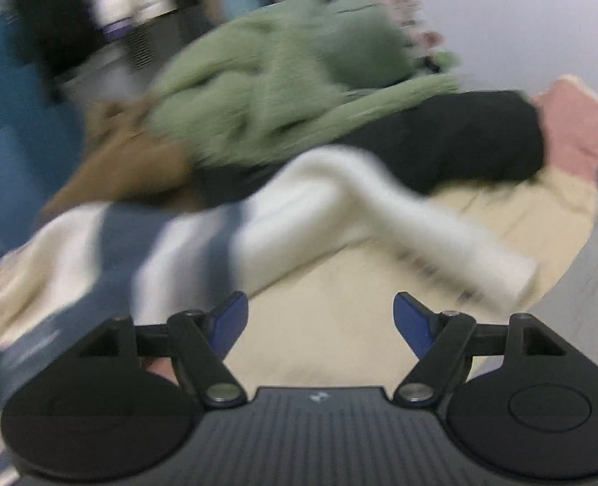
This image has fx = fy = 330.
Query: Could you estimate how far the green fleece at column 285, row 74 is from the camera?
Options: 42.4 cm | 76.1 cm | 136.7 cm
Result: 42.4 cm
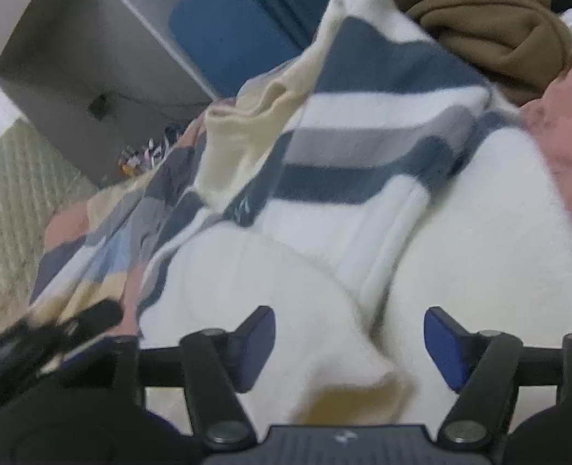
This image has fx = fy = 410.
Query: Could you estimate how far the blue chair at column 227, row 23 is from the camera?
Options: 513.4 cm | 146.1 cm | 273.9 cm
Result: 146.1 cm
